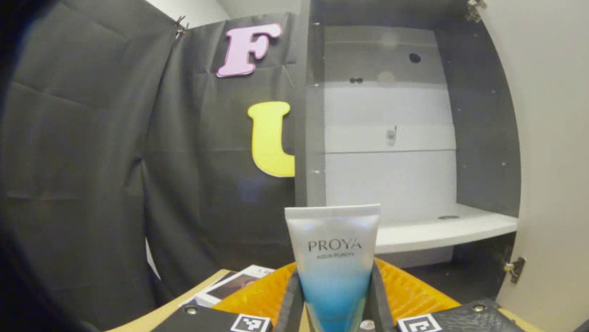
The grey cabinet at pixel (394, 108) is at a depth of 23.2 inches.
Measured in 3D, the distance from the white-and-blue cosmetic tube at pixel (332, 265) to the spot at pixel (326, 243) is 0.6 inches.
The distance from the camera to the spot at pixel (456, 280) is 15.4 inches.
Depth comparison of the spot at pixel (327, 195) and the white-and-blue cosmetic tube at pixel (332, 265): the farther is the spot at pixel (327, 195).
